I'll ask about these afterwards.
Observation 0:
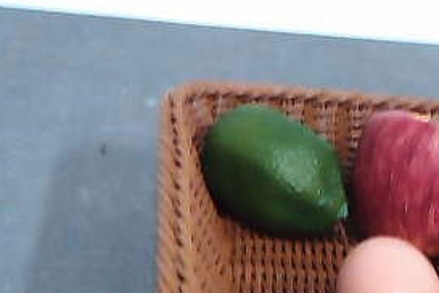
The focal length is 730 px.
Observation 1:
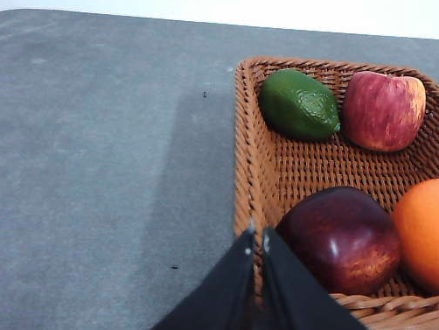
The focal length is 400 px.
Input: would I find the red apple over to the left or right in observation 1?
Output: Right
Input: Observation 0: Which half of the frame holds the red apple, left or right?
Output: Right
